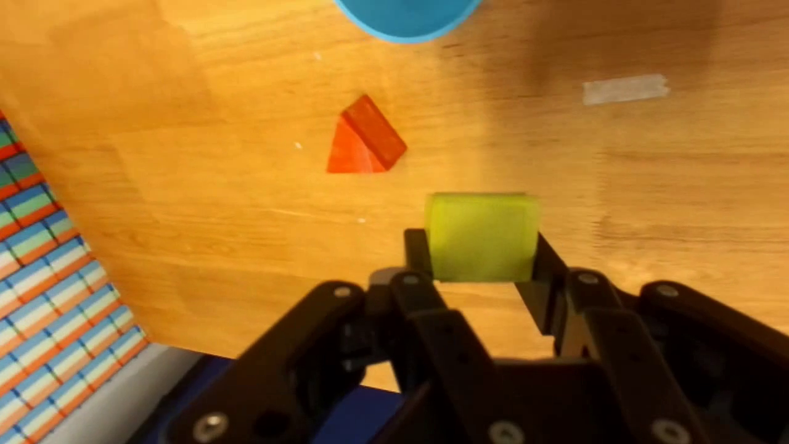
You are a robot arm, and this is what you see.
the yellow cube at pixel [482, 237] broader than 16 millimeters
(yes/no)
Yes
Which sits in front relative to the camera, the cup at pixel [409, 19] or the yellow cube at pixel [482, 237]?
The yellow cube
